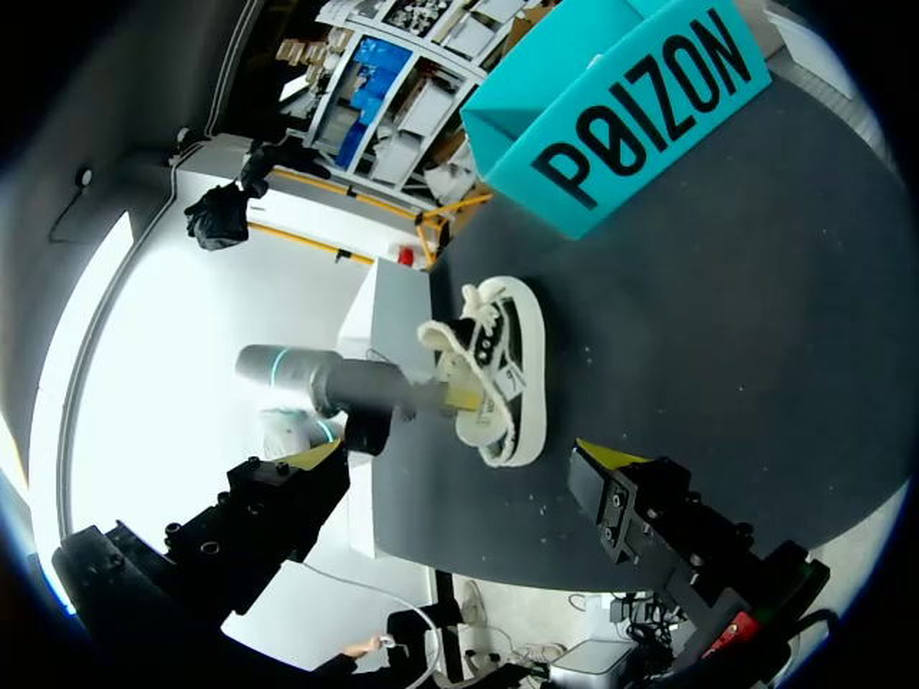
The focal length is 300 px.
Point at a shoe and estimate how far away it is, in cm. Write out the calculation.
Location: (493, 348)
Opposite edges: (465, 288), (534, 460)
Apparent span = sqrt((534 - 465)^2 + (460 - 288)^2) = 185 px
True span: about 23.5 cm
Depth = focal length * true span / apparent span = 300 * 23.5 / 185 = 38.1 cm
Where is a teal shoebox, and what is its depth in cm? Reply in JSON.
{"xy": [626, 121], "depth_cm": 20.8}
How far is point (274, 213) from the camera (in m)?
1.919
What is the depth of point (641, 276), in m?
0.273
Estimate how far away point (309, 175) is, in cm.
176.2
